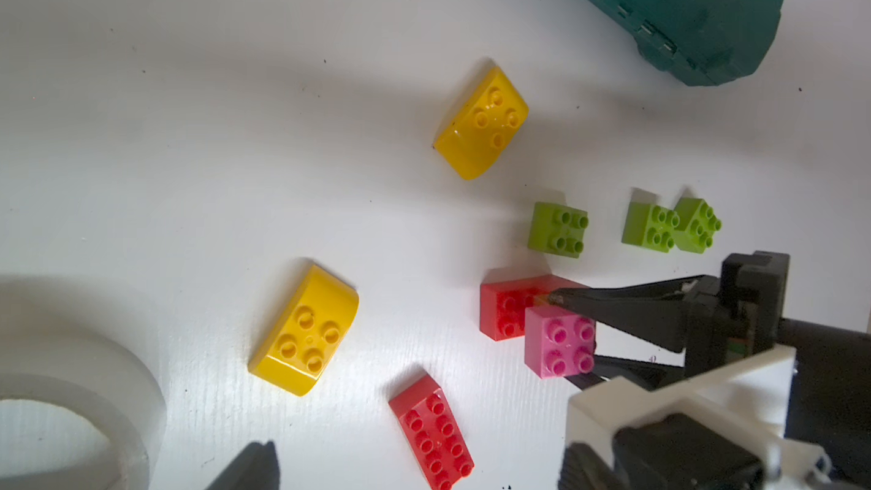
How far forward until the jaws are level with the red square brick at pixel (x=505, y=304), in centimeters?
15 centimeters.

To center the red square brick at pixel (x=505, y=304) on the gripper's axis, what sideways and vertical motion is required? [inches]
Right 2 inches, down 3 inches.

